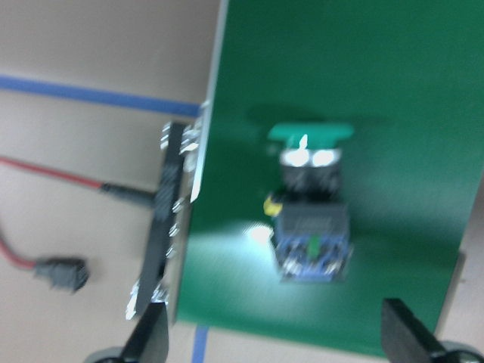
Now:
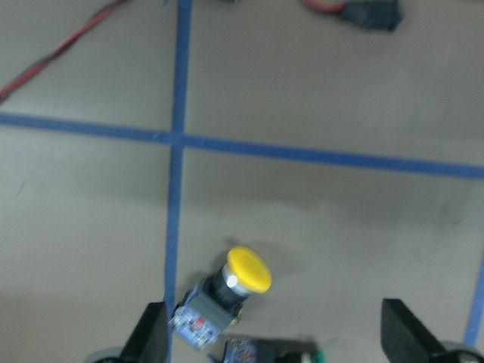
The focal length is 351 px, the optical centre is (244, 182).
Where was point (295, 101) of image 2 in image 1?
out of view
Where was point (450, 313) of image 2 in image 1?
out of view
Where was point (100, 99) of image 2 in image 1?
out of view
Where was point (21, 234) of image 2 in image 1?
out of view
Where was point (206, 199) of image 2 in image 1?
out of view
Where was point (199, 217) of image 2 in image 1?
out of view
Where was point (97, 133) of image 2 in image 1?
out of view
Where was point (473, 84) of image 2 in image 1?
hidden
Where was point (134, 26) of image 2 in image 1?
out of view
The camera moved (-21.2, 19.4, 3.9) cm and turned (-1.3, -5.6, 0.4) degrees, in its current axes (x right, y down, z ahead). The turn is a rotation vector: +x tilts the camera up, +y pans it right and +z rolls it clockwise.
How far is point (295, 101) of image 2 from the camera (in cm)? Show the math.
In image 1: out of view, so can't triangulate
Depth ≈ 25.3 cm
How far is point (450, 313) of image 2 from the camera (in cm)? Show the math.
In image 1: out of view, so can't triangulate
Depth ≈ 27.0 cm
